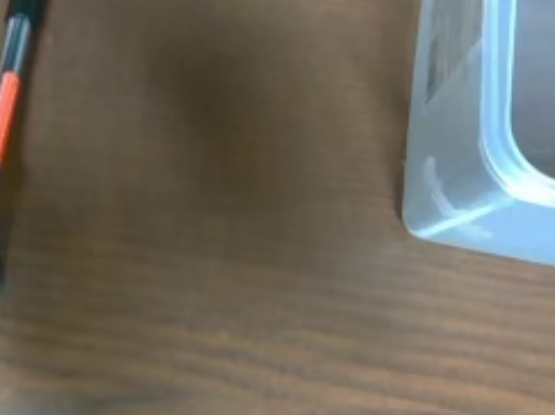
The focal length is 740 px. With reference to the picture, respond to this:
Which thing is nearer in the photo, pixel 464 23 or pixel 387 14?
pixel 464 23

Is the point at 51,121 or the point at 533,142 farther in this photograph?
the point at 533,142

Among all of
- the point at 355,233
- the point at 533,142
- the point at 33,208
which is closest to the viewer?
the point at 33,208

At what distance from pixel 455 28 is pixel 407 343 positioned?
11.5 centimetres

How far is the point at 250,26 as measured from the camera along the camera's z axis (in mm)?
314

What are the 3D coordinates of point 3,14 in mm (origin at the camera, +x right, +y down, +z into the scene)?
(-110, -77, 292)

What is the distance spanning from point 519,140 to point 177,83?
0.14 metres

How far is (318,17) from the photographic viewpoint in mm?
321

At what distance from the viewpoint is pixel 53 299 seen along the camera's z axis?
26.6 cm

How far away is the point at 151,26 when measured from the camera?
305mm

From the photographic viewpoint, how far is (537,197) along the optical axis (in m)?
0.21

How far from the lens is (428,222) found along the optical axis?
0.28m

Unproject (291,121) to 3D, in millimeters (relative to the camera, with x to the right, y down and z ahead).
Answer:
(4, -34, 306)

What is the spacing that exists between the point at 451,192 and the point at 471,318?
70mm

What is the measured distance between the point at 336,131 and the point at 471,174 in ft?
0.30

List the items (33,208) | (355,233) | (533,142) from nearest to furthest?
(33,208)
(355,233)
(533,142)

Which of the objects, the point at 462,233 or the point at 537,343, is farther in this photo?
the point at 537,343

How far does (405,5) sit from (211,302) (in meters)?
0.15

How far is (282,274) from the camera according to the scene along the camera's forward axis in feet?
0.94

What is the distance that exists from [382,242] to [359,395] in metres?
0.06

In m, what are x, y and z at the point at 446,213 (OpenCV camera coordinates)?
(0.055, 0.003, 0.260)

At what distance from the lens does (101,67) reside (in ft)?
0.97

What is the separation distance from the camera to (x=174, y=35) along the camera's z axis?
12.04 inches
